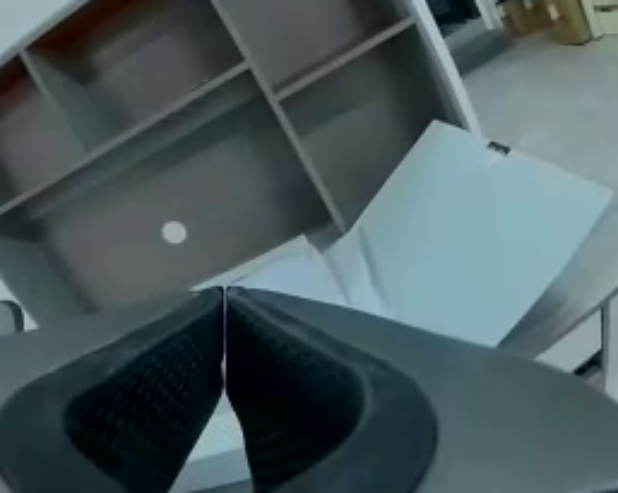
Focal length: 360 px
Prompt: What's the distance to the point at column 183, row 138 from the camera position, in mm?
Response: 629 mm

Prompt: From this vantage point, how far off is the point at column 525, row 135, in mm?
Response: 2004 mm

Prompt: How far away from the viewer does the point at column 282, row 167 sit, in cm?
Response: 68.8 cm

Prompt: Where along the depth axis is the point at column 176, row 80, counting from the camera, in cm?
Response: 57.2 cm

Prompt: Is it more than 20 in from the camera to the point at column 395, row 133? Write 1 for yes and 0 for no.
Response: 1

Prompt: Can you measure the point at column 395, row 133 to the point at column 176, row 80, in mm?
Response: 434 mm

